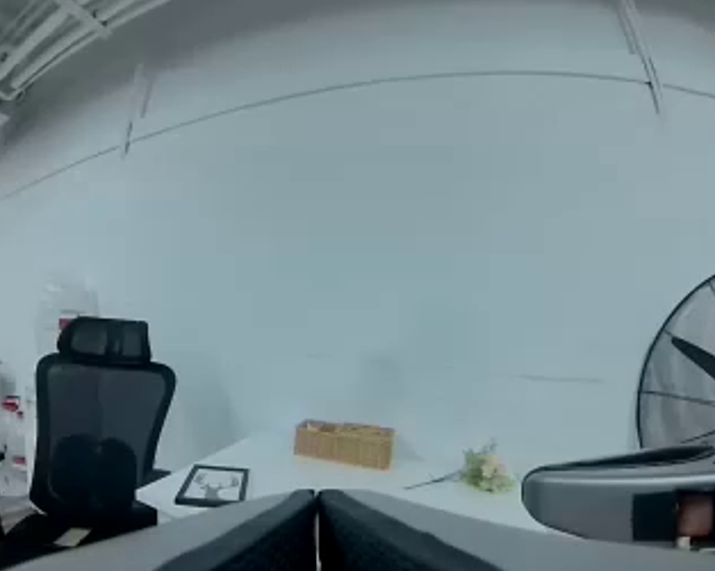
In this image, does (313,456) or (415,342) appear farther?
(415,342)

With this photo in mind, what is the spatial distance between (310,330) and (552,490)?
3.618 ft

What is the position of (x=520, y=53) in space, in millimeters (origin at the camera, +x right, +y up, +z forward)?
(638, 897, 1174)

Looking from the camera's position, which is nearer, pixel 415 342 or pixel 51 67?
pixel 415 342

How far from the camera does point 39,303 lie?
127.2 cm

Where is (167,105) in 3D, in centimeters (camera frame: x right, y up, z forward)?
(-99.6, 100.9, 160.8)

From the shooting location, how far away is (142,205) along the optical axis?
1.53 metres

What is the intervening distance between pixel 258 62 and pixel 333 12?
0.43 meters

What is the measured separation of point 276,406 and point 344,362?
12.19 inches

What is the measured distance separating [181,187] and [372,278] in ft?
3.35

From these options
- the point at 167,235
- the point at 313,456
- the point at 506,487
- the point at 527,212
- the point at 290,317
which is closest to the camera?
the point at 506,487

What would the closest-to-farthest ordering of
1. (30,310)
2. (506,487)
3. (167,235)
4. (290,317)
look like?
(506,487)
(290,317)
(167,235)
(30,310)

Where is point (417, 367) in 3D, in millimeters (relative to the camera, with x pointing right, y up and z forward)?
(197, -261, 1083)

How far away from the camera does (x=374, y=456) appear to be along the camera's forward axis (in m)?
0.93

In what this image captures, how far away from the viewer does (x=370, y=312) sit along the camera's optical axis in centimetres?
115.3

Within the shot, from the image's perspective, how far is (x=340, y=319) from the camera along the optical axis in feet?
3.85

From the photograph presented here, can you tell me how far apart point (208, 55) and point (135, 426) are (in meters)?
1.85

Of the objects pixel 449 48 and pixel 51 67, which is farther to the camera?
pixel 51 67

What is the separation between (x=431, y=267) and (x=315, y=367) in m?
0.52

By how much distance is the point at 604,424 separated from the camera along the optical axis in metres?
0.91

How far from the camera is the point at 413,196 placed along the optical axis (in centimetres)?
118.3

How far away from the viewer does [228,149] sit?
142.9 cm

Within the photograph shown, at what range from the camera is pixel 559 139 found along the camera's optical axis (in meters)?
1.09
